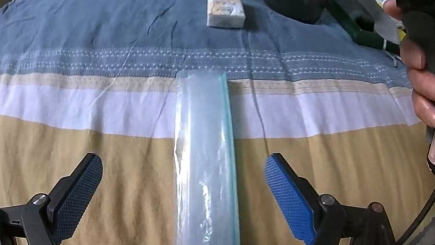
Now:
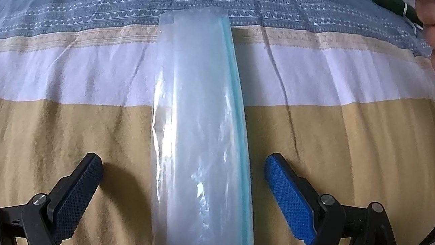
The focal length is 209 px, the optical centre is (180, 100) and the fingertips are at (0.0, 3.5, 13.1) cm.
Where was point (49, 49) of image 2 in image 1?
[89, 90]
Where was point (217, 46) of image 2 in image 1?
[217, 97]
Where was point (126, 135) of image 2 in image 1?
[155, 158]
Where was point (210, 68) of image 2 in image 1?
[212, 113]
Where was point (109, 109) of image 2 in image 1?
[142, 139]
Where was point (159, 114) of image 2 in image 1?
[179, 144]
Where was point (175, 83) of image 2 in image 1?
[189, 123]
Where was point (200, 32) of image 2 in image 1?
[205, 86]
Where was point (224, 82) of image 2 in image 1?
[221, 123]
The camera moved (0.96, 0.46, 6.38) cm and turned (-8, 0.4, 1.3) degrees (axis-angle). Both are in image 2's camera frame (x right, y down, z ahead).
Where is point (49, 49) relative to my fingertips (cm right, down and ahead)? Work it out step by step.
In image 1: (89, 90)
Lens distortion: too large to triangulate
Estimated depth ≈ 15.8 cm
Right of the camera ≈ -11.9 cm
Down from the camera ≈ -4.6 cm
From the fingertips = (right, down, depth) − fingertips = (-11.9, -4.6, 15.8) − (0.0, 3.5, 13.1) = (-11.9, -8.1, 2.7) cm
Between the fingers? no
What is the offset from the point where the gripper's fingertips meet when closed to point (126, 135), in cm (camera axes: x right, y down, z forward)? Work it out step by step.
In image 1: (155, 158)
Lens distortion: small
With the camera's turn undone = (155, 158) rotated by (8, -0.4, -1.3) degrees = (155, 128)
Disparity in x = 155 − 126 = 29 px
Pixels from centre = 155 − 180 = -25 px
Depth = (focal length × move right − pixels from centre × move ahead) / disparity = (209 × 0.96 − (-25) × 6.38) / 29 = (200.64 − (-159.5)) / 29 = 360.14 / 29 = 12.4 cm
Right of the camera ≈ -3.3 cm
Down from the camera ≈ 2.2 cm
From the fingertips = (right, down, depth) − fingertips = (-3.3, 2.2, 12.4) − (0.0, 3.5, 13.1) = (-3.3, -1.3, -0.7) cm
Between the fingers? maybe
